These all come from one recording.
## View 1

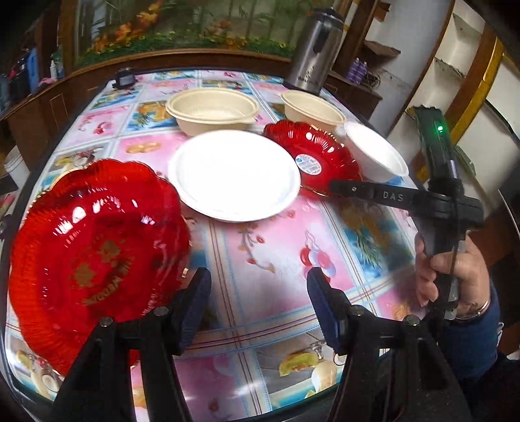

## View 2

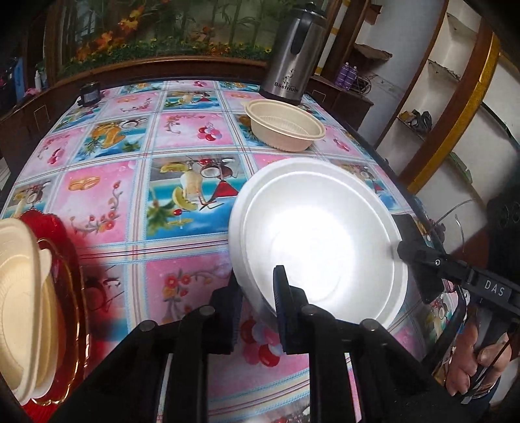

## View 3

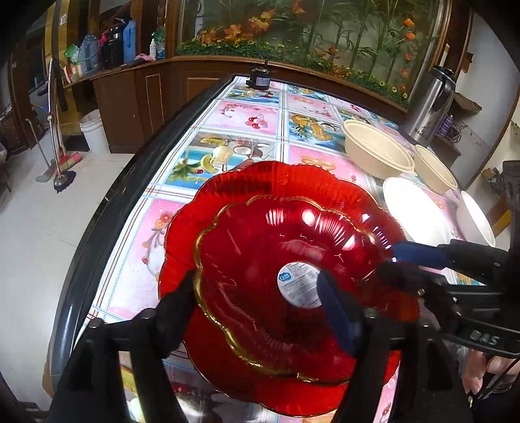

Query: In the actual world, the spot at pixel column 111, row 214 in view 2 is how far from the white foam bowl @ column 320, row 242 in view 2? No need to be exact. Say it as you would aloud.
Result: nine inches
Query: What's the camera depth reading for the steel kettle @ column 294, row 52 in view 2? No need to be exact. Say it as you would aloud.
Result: fourteen inches
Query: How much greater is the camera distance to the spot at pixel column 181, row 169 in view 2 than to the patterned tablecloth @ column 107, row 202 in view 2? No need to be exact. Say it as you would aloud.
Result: two inches
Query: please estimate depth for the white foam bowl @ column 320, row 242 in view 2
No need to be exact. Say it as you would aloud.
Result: seven inches
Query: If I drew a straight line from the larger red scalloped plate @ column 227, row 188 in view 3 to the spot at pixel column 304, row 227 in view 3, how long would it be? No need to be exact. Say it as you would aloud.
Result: three inches
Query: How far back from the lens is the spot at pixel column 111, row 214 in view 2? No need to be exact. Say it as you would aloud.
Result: seven inches
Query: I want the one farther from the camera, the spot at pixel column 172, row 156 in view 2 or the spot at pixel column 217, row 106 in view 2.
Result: the spot at pixel column 217, row 106 in view 2
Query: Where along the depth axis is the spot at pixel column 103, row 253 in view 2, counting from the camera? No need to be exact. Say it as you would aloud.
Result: six inches
